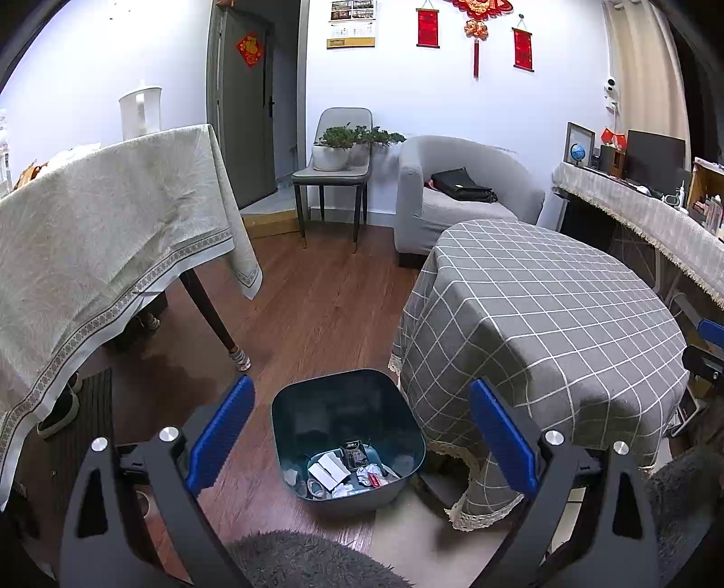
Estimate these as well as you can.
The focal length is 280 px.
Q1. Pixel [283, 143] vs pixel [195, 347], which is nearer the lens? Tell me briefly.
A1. Pixel [195, 347], it seems.

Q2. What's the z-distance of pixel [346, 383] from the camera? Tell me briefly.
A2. The camera is 50.9 cm from pixel [346, 383].

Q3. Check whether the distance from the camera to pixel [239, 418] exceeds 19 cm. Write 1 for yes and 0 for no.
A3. 0

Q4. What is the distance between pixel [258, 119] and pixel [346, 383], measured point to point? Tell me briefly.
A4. Around 272.5 cm, point to point.

